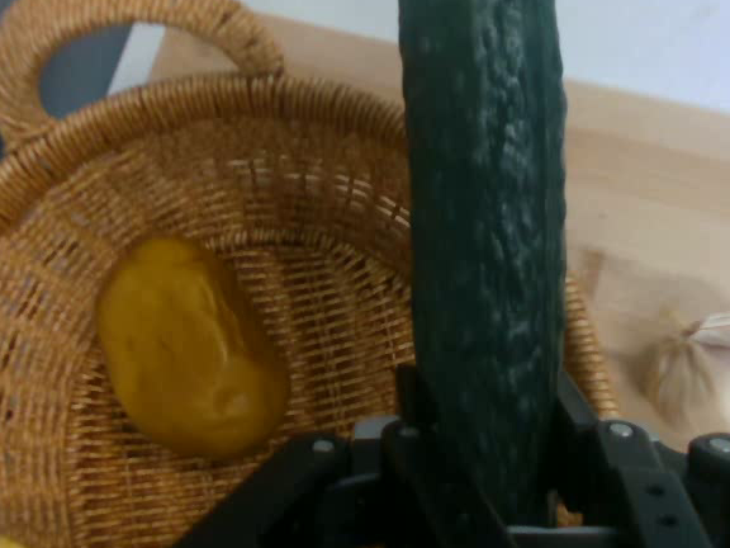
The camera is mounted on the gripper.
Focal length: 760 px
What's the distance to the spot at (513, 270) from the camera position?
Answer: 146mm
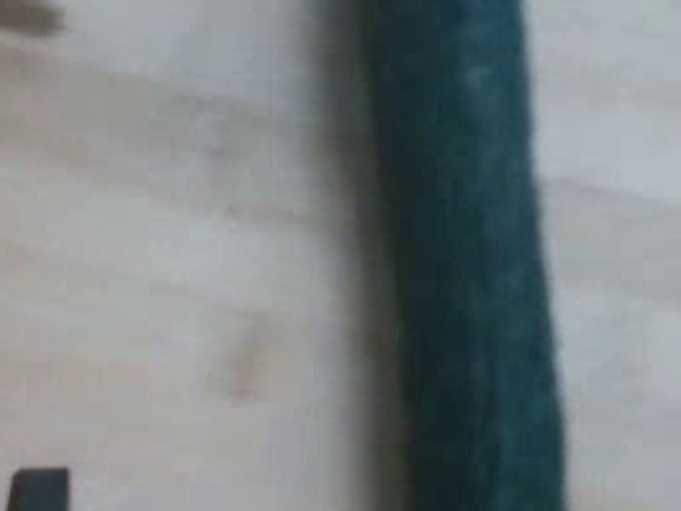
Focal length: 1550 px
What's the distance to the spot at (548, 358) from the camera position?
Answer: 368mm
